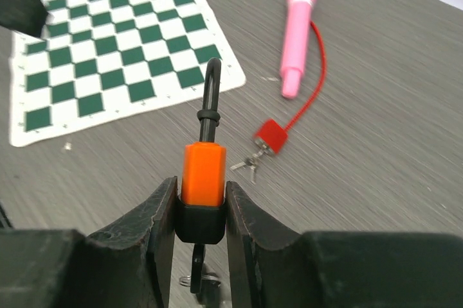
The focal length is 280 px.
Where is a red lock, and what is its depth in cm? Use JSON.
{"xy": [271, 136], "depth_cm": 32.8}
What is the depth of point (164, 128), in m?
0.369
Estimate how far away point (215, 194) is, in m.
0.117
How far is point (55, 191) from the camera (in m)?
0.334
